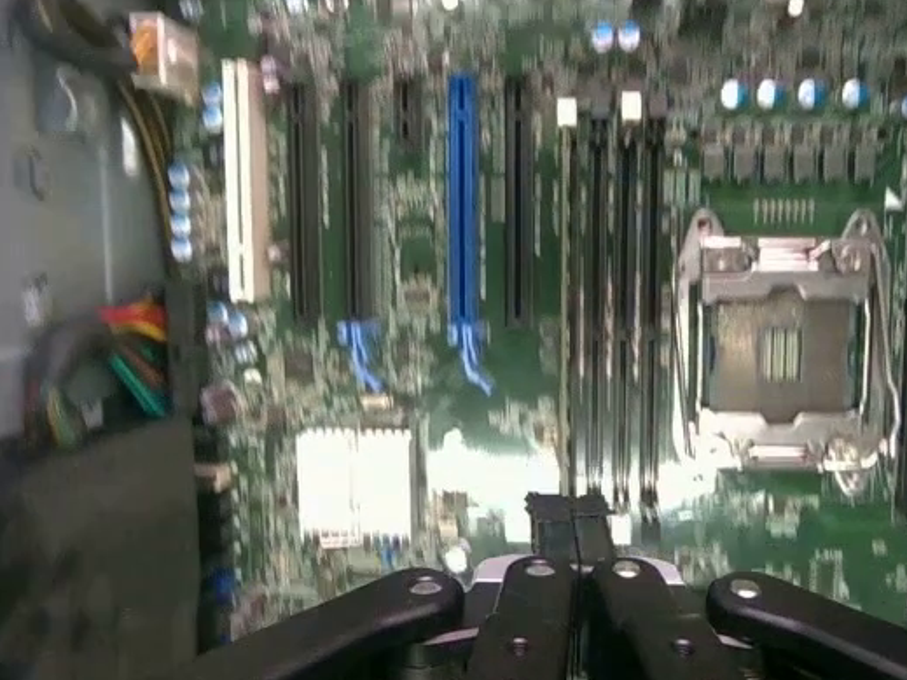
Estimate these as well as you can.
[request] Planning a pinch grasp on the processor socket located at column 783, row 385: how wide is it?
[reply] Something like 7.6 centimeters.
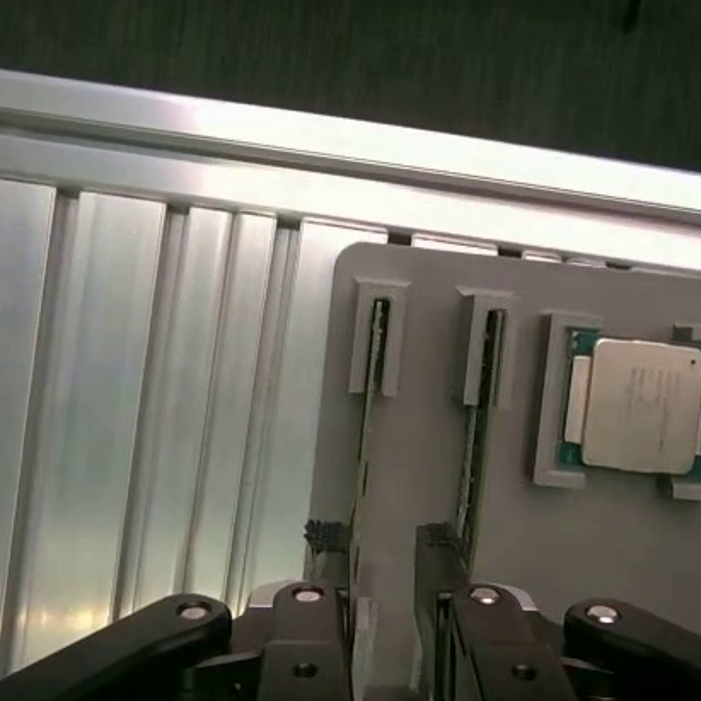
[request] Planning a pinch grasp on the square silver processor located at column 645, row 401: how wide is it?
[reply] Something like 3.7 centimeters.
